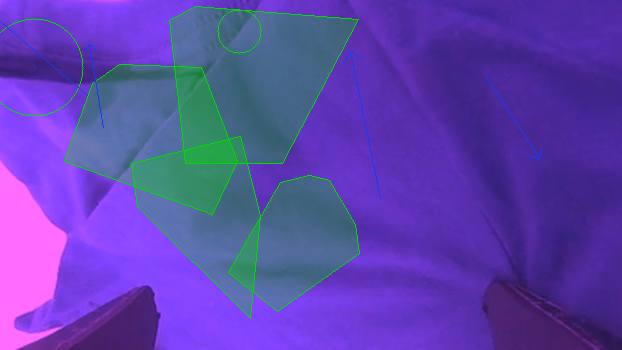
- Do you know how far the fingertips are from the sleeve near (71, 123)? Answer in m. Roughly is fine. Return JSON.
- {"answer_m": 0.10}
